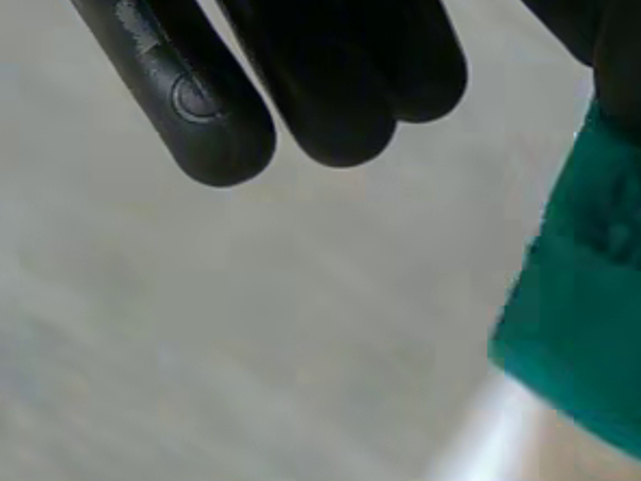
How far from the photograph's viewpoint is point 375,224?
594 millimetres

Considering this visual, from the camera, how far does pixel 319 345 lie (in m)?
0.610

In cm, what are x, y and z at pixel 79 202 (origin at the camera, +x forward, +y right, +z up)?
(56.7, -15.2, 2.5)

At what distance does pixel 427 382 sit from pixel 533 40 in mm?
259

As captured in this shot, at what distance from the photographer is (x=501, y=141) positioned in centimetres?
59.0

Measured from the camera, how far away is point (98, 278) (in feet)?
1.904

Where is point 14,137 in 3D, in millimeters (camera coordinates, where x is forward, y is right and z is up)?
(555, -189, 65)

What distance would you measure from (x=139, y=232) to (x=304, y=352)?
0.456 feet

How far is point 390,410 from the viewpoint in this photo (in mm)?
629

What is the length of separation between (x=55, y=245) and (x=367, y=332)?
0.215 meters

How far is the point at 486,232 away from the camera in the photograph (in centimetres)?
60.5

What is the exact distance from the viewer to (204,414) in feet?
2.007

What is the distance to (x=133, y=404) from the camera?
1.982ft

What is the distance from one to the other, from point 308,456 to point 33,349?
0.200 m

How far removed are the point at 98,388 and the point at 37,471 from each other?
2.68 inches

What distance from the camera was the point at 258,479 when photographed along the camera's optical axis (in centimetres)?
62.8

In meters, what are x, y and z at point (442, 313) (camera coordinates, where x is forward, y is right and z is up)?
(0.616, 0.089, -0.052)

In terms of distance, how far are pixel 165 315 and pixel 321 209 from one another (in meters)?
0.125
